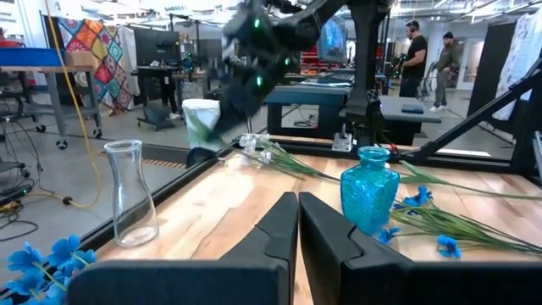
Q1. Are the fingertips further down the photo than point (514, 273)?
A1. No.

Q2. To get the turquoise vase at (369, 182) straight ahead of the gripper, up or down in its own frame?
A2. You'd move down.

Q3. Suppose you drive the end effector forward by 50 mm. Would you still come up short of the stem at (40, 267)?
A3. yes

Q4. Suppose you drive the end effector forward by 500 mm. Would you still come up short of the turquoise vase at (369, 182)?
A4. no

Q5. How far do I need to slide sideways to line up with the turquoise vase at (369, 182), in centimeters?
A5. Best guess: 12.6 cm right.

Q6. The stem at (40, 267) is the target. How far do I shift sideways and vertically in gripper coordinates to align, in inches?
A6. It's 9.6 in left and 5.6 in down.

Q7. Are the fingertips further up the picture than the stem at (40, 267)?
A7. Yes.

